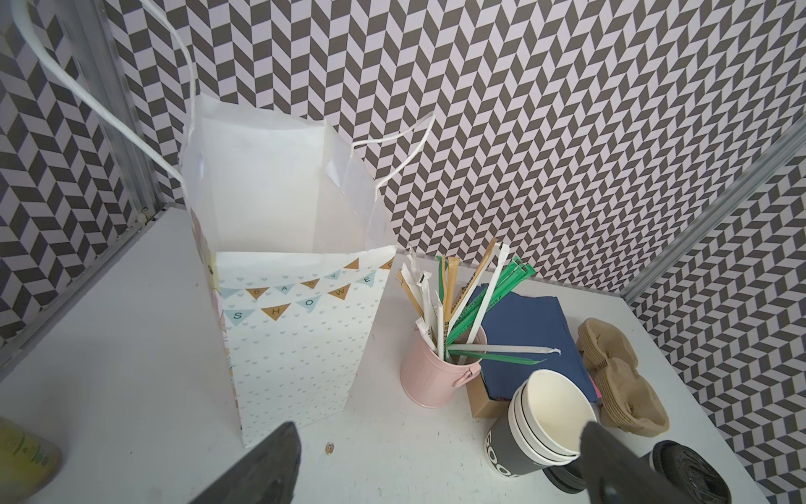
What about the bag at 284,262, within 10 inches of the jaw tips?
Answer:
Yep
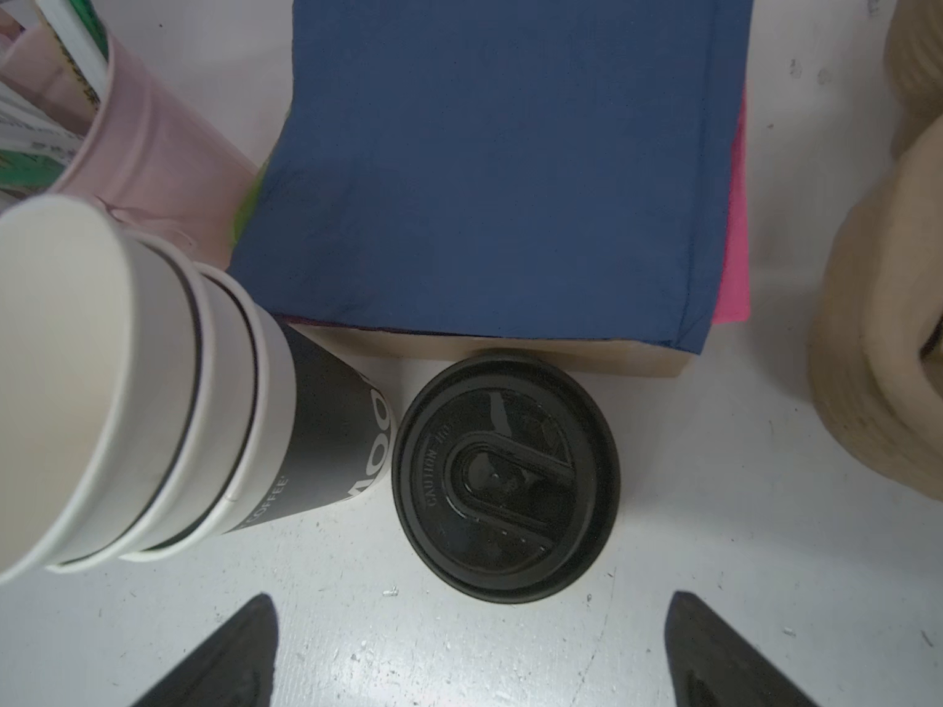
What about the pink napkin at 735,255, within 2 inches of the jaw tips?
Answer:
Nope
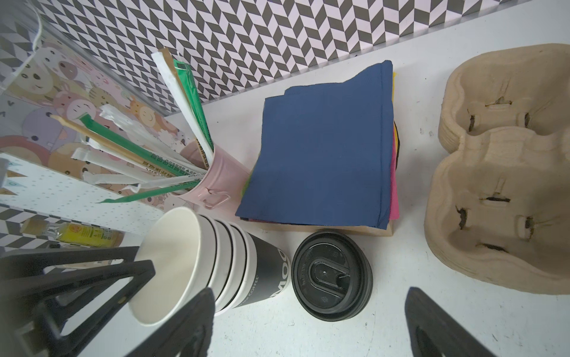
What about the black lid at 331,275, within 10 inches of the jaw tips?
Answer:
Yep
